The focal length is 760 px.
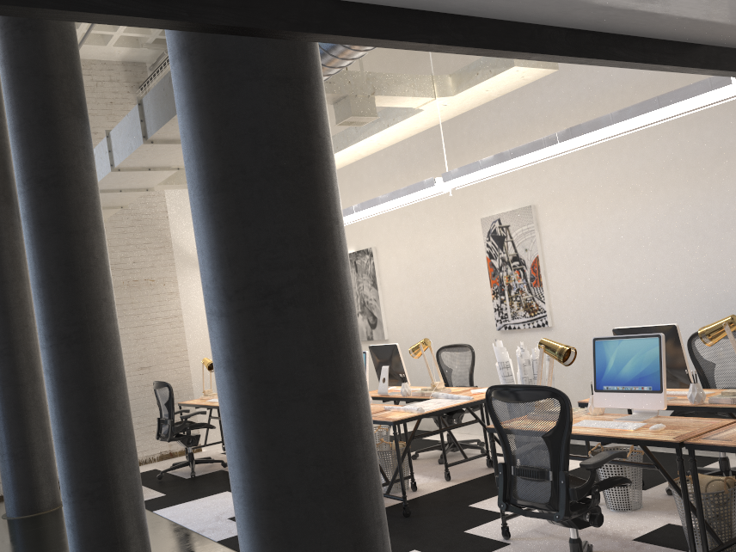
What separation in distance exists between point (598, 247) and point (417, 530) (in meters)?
3.10

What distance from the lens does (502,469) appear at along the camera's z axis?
13.2ft

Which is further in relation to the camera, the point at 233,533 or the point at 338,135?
the point at 338,135

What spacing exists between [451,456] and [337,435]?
17.2ft

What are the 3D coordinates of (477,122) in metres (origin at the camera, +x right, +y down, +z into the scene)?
(1.13, -1.58, 7.95)

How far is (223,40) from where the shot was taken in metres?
2.49

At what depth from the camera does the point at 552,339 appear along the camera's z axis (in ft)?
24.2

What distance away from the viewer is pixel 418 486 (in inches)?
254

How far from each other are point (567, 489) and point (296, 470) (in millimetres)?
1753

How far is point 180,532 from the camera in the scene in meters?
6.05

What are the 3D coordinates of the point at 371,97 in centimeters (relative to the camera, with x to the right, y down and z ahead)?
(2, -130, 561)

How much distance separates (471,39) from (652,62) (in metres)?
0.74

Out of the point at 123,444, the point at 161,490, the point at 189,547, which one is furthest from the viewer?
the point at 161,490

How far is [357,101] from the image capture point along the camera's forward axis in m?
5.54

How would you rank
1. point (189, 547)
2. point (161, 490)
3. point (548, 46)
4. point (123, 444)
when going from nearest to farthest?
1. point (548, 46)
2. point (123, 444)
3. point (189, 547)
4. point (161, 490)

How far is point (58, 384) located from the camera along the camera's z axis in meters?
5.03

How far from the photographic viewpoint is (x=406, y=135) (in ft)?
23.3

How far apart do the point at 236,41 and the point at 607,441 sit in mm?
2794

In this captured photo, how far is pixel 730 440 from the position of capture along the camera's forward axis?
3.51 metres

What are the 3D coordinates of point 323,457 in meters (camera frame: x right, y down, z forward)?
(-0.14, 0.59, 2.45)

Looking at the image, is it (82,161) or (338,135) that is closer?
(82,161)

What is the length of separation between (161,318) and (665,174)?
6.46 m

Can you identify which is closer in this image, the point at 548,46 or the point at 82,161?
the point at 548,46
